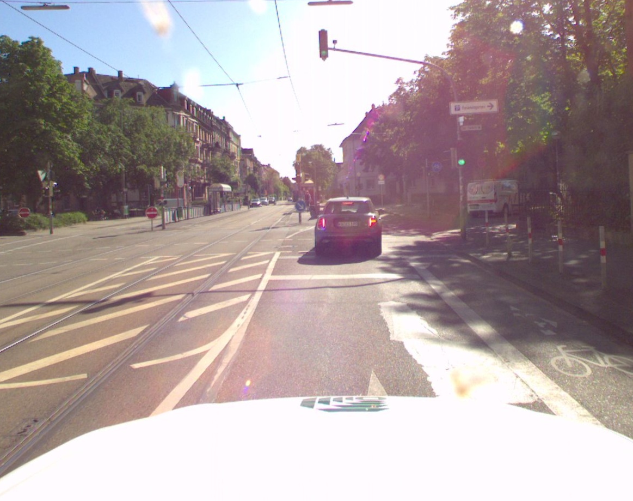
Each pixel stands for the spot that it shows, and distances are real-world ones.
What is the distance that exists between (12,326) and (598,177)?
1264 cm

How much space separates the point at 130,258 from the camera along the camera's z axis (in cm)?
1484

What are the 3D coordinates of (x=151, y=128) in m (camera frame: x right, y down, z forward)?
(-18.67, -13.81, 59.69)

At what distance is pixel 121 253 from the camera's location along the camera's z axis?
16367 mm

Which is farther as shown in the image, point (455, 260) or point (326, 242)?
point (326, 242)

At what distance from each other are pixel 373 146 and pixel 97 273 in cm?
6646

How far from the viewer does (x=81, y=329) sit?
6.48 meters

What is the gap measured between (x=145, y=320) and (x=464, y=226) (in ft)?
56.6

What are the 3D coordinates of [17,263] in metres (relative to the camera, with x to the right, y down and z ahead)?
(-8.41, 0.30, 15.35)

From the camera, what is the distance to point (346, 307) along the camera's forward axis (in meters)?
7.33

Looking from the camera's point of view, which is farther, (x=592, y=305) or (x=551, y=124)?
(x=551, y=124)

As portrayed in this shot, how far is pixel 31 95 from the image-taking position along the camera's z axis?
35537 mm

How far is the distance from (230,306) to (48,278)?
18.6 feet

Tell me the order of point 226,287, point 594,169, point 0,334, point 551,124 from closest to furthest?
1. point 0,334
2. point 226,287
3. point 594,169
4. point 551,124

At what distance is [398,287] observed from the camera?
28.6 ft

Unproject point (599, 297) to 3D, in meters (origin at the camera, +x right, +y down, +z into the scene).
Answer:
(3.71, 0.59, 6.87)

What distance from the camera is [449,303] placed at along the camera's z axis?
7517 mm

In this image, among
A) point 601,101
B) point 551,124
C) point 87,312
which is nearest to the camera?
point 87,312

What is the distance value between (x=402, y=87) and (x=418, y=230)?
1795cm

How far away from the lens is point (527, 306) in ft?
23.1

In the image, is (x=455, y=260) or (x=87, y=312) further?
(x=455, y=260)

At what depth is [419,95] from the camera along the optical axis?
3787 cm

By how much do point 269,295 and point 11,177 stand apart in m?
37.9
